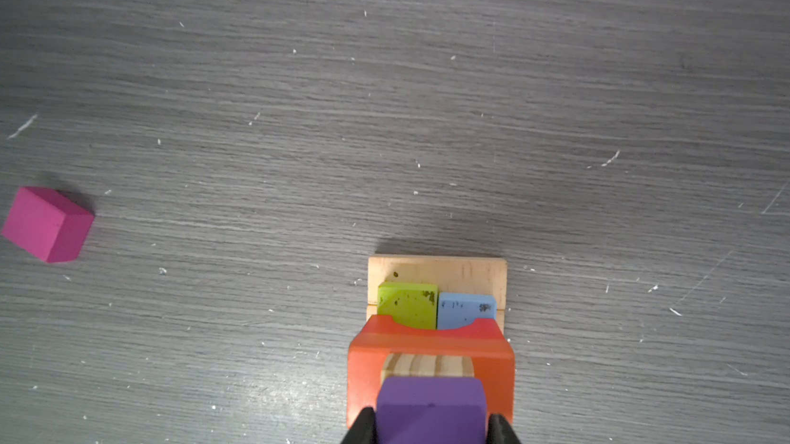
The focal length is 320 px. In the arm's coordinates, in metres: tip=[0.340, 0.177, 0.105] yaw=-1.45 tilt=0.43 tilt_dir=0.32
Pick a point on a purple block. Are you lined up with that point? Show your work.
Purple block: pixel (430, 413)
Where the gripper would land: (434, 428)
Error right in the picture: about 0.000 m
Error up in the picture: about 0.010 m
Picture right, in the arm's axes = (cos(yaw), sin(yaw)) = (cos(-1.45), sin(-1.45)) = (0.121, -0.993)
Picture up, in the arm's axes = (-sin(yaw), cos(yaw)) = (0.993, 0.121)
Move = error right * picture right + error up * picture up = 0.000 * (0.121, -0.993) + 0.010 * (0.993, 0.121) = (0.010, 0.001) m
Goal = tip + move = (0.340, 0.177) + (0.010, 0.001) = (0.350, 0.178) m
Length of the move = sqrt(0.010^2 + 0.001^2) = 0.010 m
Lined up (within 0.02 m)? 0.010 < 0.02, so yes
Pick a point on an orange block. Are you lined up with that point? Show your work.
Orange block: pixel (477, 342)
Where the gripper would land: (434, 428)
Error right in the picture: about 0.015 m
Error up in the picture: about 0.014 m
Picture right, in the arm's axes = (cos(yaw), sin(yaw)) = (cos(-1.45), sin(-1.45)) = (0.121, -0.993)
Picture up, in the arm's axes = (-sin(yaw), cos(yaw)) = (0.993, 0.121)
Move = error right * picture right + error up * picture up = 0.015 * (0.121, -0.993) + 0.014 * (0.993, 0.121) = (0.016, -0.013) m
Goal = tip + move = (0.340, 0.177) + (0.016, -0.013) = (0.356, 0.164) m
Length of the move = sqrt(0.016^2 + (-0.013)^2) = 0.021 m
Lined up (within 0.02 m)? 0.021 >= 0.02, so no
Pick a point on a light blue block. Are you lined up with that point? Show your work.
Light blue block: pixel (462, 308)
Where the gripper would land: (434, 428)
Error right in the picture: about 0.008 m
Error up in the picture: about 0.019 m
Picture right, in the arm's axes = (cos(yaw), sin(yaw)) = (cos(-1.45), sin(-1.45)) = (0.121, -0.993)
Picture up, in the arm's axes = (-sin(yaw), cos(yaw)) = (0.993, 0.121)
Move = error right * picture right + error up * picture up = 0.008 * (0.121, -0.993) + 0.019 * (0.993, 0.121) = (0.020, -0.006) m
Goal = tip + move = (0.340, 0.177) + (0.020, -0.006) = (0.360, 0.171) m
Length of the move = sqrt(0.020^2 + (-0.006)^2) = 0.021 m
Lined up (within 0.02 m)? 0.021 >= 0.02, so no
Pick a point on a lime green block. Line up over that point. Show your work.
Lime green block: pixel (408, 302)
Where the gripper would land: (434, 428)
Error right in the picture: about -0.017 m
Error up in the picture: about 0.022 m
Picture right, in the arm's axes = (cos(yaw), sin(yaw)) = (cos(-1.45), sin(-1.45)) = (0.121, -0.993)
Picture up, in the arm's axes = (-sin(yaw), cos(yaw)) = (0.993, 0.121)
Move = error right * picture right + error up * picture up = -0.017 * (0.121, -0.993) + 0.022 * (0.993, 0.121) = (0.020, 0.020) m
Goal = tip + move = (0.340, 0.177) + (0.020, 0.020) = (0.360, 0.197) m
Length of the move = sqrt(0.020^2 + 0.020^2) = 0.028 m
Lined up already (within 0.02 m)? 0.028 >= 0.02, so no
